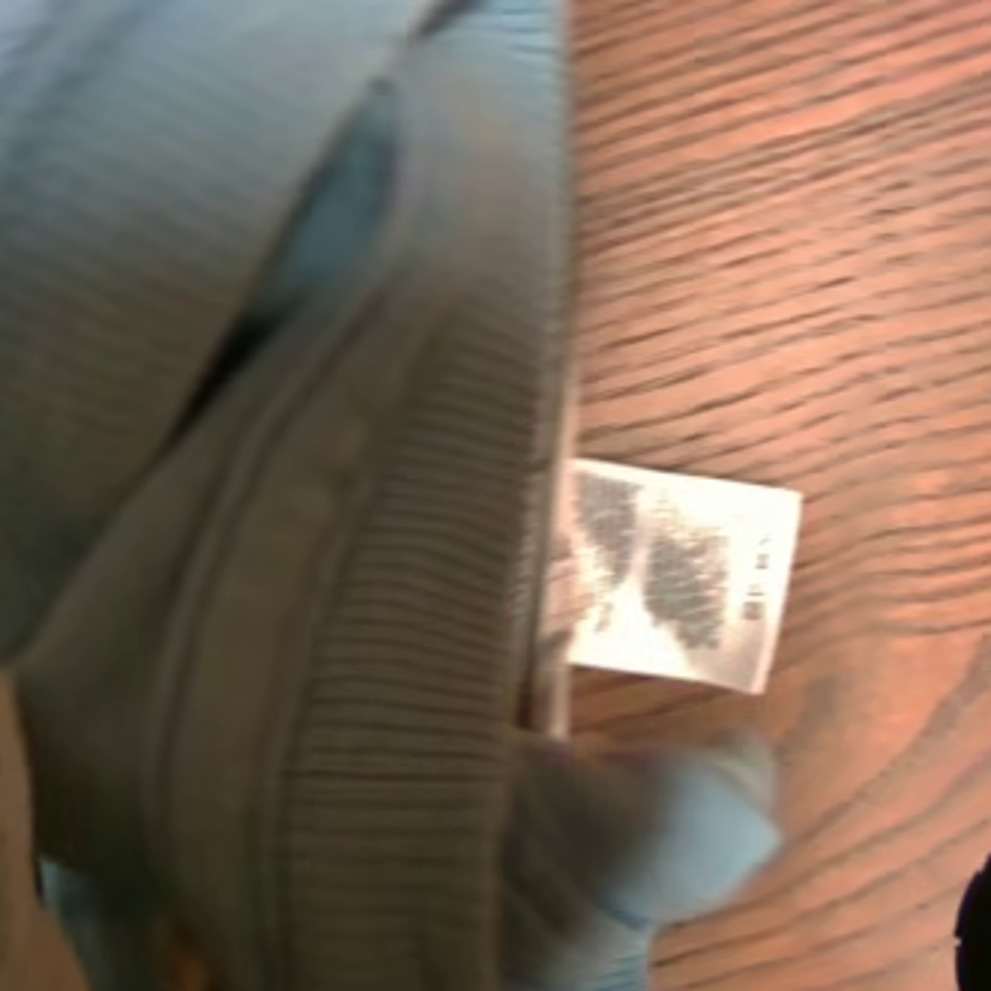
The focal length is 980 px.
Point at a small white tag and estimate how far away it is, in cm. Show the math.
Position in the image: (678, 537)
Endpoints: (575, 561), (782, 593)
Span in pixels = √((782 − 575)² + (593 − 561)²) = 209 px
Actual span ≈ 3.6 cm
Distance = focal length × actual span ÷ span in pixels = 980 × 3.6 ÷ 209 = 16.9 cm
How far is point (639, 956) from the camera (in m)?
0.180
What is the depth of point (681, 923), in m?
0.180
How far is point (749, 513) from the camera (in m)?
0.162
